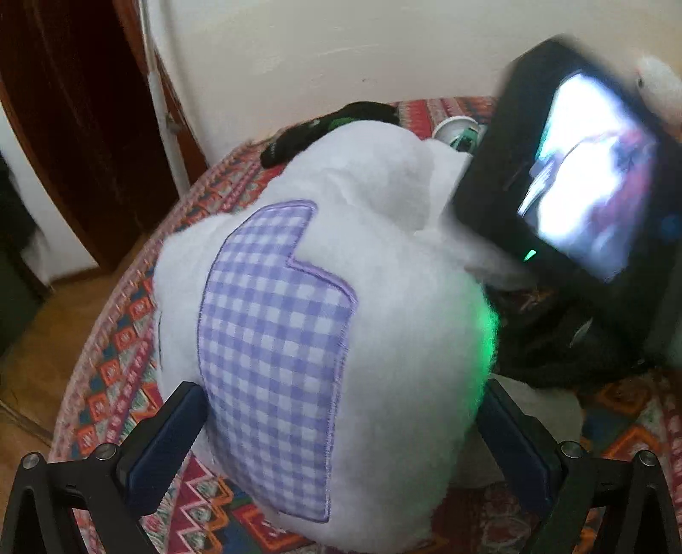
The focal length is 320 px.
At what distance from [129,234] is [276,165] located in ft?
4.716

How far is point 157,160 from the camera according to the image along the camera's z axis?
1.104 metres

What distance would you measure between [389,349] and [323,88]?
71.8cm

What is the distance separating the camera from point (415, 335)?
78 mm

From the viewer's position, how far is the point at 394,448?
8.2 centimetres

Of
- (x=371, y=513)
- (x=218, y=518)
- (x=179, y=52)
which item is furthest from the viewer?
(x=179, y=52)

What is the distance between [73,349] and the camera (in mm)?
1187

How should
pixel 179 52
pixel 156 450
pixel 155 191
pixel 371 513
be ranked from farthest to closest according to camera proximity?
pixel 155 191 → pixel 179 52 → pixel 371 513 → pixel 156 450

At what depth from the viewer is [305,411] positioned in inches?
3.39

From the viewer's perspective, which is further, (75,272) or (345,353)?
(75,272)

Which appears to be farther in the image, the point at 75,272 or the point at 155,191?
the point at 75,272

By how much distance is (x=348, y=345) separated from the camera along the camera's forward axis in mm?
81

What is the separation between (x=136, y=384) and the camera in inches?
9.43

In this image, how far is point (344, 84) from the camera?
608 mm

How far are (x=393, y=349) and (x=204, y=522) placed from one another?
0.176 meters

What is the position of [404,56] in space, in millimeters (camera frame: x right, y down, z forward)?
(138, -489, 536)

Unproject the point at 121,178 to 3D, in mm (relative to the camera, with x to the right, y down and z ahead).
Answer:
(-1029, -512, 1183)

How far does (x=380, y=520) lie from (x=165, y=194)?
5.053 ft

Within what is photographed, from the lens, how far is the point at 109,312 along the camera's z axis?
32.7 cm

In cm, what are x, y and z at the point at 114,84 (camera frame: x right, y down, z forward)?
(-89.0, -80.5, 82.8)

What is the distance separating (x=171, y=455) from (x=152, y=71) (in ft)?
3.118

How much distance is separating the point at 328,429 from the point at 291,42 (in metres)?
0.758

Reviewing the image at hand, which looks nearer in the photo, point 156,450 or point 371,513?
point 156,450
